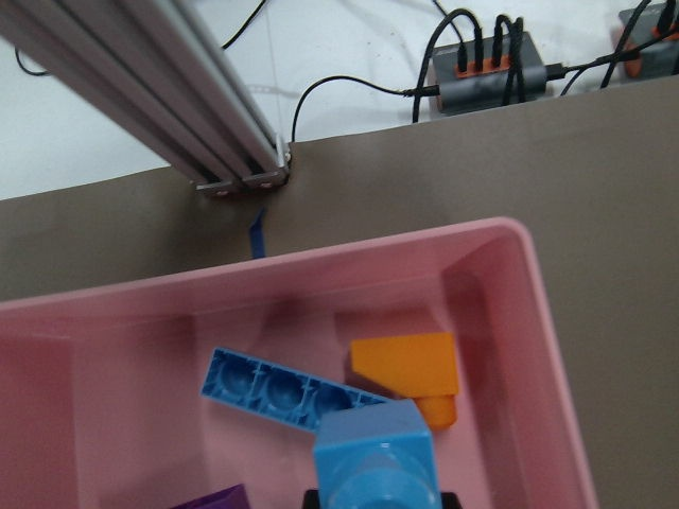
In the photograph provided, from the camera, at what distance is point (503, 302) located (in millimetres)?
289

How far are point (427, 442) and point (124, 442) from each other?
0.905ft

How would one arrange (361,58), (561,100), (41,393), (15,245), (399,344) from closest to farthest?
(399,344)
(41,393)
(561,100)
(15,245)
(361,58)

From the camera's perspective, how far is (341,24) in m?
0.504

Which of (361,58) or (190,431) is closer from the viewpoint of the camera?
(190,431)

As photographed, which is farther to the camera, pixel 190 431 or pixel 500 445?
pixel 190 431

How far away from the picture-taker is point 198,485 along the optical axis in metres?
0.331

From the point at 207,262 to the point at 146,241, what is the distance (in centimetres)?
5.1

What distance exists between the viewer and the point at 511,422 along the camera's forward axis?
0.313m

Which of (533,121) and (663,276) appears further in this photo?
(533,121)

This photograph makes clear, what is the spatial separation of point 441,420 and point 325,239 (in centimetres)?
14.4

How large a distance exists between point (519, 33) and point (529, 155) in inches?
4.40

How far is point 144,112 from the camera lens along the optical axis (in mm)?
247

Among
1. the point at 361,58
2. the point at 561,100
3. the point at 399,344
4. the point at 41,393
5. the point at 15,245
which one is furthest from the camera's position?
the point at 361,58

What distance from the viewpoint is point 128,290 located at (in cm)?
25.8

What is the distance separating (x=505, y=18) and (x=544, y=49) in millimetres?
106

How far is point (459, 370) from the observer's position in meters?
0.324

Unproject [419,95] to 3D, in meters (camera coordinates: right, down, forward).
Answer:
(0.061, -0.121, 0.378)

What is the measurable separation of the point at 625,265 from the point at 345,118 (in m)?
0.280

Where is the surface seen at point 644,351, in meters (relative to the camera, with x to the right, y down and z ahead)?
(0.195, 0.063, 0.314)

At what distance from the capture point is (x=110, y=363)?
355 mm

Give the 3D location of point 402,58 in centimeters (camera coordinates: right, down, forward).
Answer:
(6.1, -19.3, 48.8)

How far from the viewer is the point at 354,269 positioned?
11.35 inches
